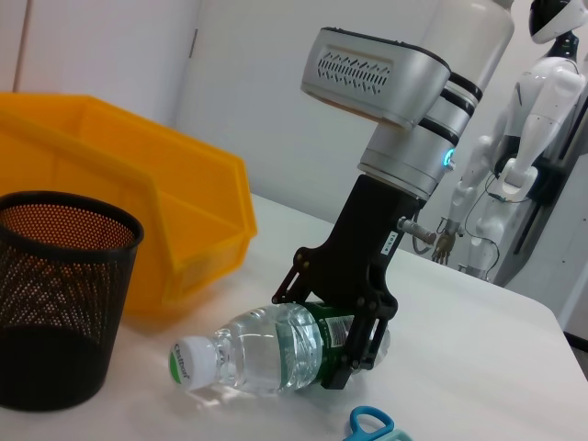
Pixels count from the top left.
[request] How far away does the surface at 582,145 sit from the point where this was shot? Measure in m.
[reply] 1.844m.
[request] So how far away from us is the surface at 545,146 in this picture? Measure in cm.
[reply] 176.4cm.
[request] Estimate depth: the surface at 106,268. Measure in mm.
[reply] 301mm.
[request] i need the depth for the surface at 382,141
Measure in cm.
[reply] 38.8cm.
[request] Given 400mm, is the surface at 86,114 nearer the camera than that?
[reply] Nope.
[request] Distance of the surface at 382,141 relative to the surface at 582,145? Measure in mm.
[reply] 1721mm.
